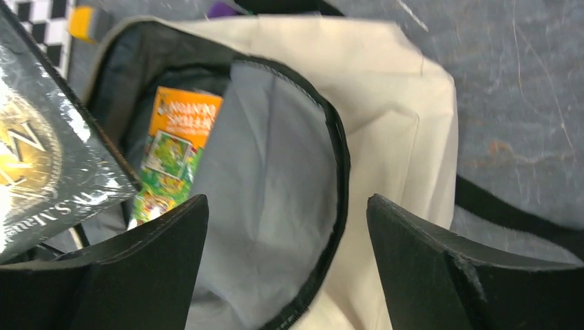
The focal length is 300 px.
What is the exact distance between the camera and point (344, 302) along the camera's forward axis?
0.24m

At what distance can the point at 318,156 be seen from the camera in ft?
0.73

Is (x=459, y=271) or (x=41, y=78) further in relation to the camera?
(x=41, y=78)

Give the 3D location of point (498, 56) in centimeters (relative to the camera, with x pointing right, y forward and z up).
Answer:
(19.8, 28.0, 10.5)

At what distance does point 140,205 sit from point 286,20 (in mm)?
238

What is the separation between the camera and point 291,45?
29.4 cm

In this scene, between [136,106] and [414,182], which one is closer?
[414,182]

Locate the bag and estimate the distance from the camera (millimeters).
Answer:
(392,103), 259 millimeters

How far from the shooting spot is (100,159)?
22.9 centimetres

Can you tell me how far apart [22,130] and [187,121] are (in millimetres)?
122

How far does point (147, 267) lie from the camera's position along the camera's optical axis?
8.3cm

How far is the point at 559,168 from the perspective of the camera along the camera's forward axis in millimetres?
260

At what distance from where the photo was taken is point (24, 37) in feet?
0.65

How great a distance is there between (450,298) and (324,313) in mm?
191

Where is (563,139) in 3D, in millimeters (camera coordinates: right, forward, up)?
(242, 261, 23)

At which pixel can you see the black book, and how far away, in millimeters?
[48,158], 221 millimeters

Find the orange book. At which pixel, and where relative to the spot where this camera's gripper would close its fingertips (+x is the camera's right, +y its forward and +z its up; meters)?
(180, 141), offset (-0.106, 0.141, 0.041)

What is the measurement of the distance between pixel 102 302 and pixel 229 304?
16.5 centimetres

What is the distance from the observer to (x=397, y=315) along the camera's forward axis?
104 mm

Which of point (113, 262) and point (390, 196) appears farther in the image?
point (390, 196)
